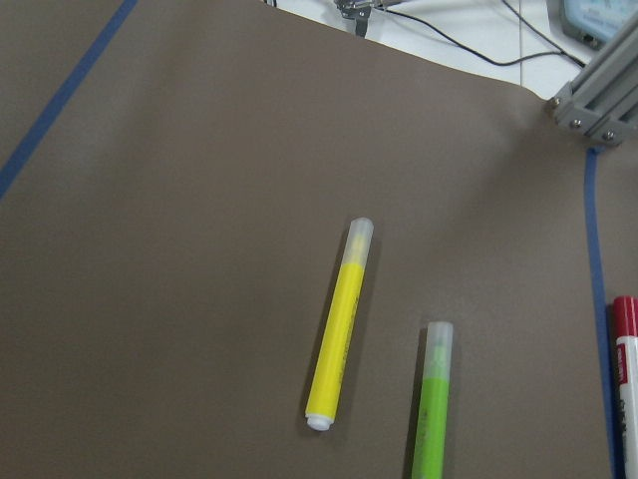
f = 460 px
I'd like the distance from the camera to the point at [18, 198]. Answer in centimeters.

27.6 centimeters

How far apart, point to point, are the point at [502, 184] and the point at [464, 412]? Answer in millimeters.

182 millimeters

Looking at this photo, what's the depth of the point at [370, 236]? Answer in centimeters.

31.0 centimeters

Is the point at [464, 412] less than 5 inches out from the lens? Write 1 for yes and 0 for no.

0

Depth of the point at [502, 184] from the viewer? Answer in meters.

0.365 meters

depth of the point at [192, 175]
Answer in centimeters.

30.9 centimeters

